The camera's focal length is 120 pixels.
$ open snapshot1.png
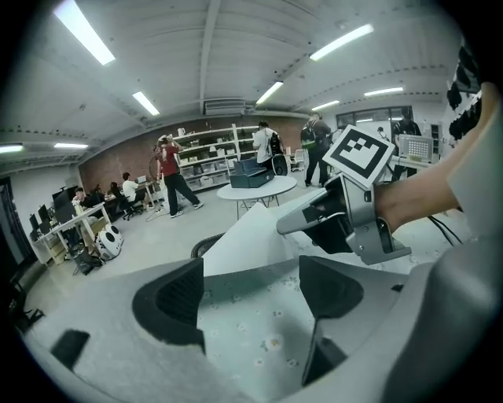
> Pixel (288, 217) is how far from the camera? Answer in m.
0.16 m
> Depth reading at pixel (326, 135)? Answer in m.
1.91 m
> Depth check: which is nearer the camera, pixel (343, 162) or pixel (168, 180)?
pixel (343, 162)
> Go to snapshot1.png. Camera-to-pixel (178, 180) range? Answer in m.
2.15 m
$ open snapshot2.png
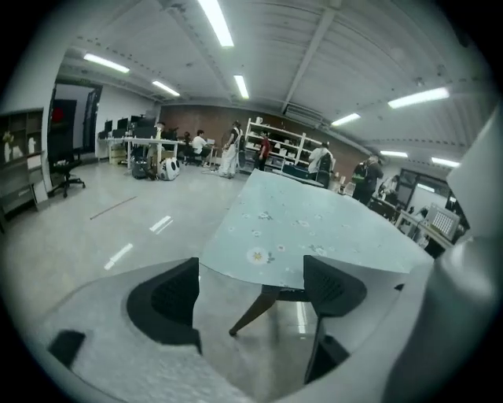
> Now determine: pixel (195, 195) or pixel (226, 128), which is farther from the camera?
pixel (226, 128)
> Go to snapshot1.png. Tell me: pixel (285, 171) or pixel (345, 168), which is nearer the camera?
pixel (345, 168)
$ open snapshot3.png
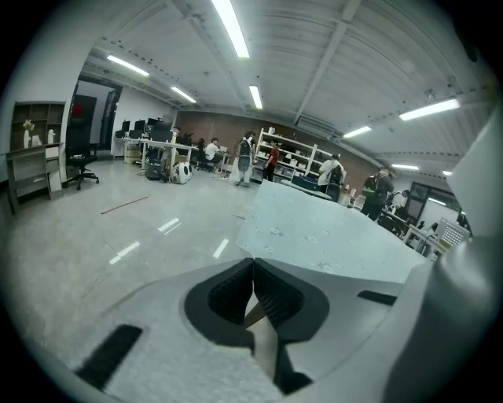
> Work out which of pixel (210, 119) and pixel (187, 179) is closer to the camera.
pixel (187, 179)
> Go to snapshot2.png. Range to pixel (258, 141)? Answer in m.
4.17 m
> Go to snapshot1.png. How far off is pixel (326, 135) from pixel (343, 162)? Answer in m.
2.58 m
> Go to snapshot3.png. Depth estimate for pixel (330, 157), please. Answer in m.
3.76 m
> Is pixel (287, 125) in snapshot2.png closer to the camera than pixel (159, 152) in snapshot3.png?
no
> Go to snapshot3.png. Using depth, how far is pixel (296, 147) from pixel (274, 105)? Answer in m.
1.68 m
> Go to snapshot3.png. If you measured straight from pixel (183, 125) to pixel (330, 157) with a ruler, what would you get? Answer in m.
6.49 m
